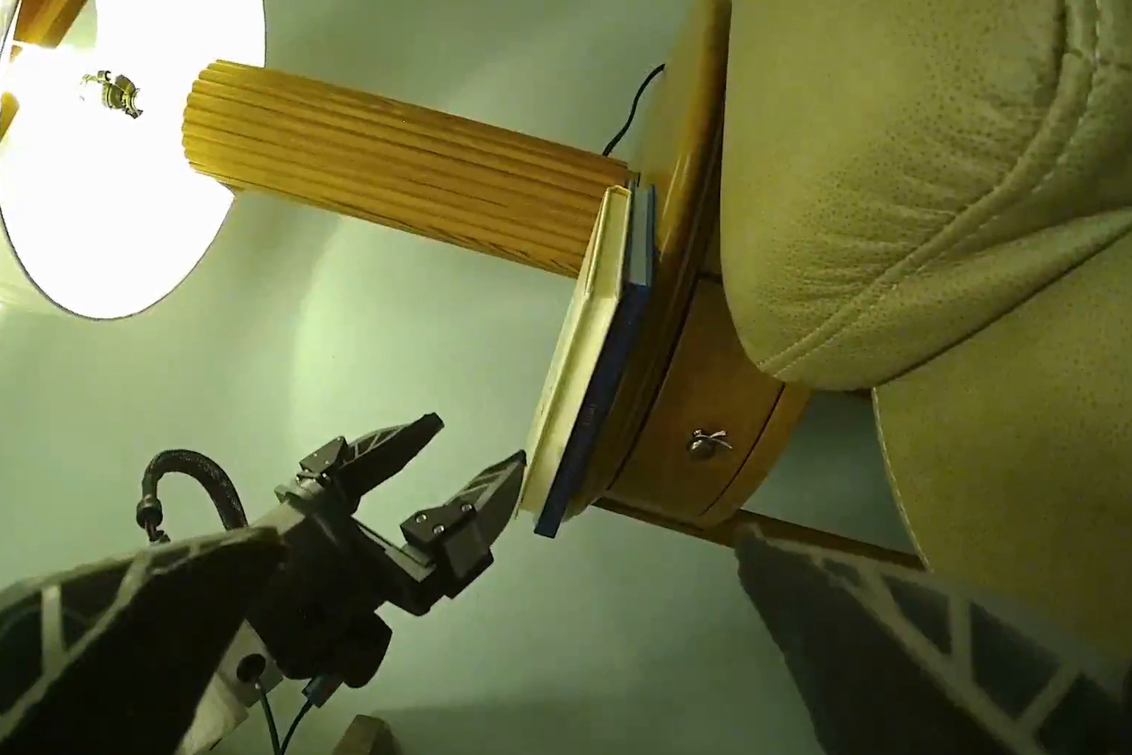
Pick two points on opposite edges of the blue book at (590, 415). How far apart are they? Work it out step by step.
Physical size ≈ 23.1 cm
Opposite edges: (555, 535), (655, 196)
Apparent size = √((655 - 555)² + (535 - 196)²) = 353 px
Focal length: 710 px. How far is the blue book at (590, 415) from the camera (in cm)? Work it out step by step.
Distance = focal length · physical size / apparent size = 710 · 23.1 / 353 = 46.5 cm
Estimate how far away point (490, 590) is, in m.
0.918
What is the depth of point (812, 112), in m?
0.186
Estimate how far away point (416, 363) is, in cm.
99.9
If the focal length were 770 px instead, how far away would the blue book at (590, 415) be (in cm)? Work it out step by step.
Distance = focal length · physical size / apparent size = 770 · 23.1 / 353 = 50.4 cm
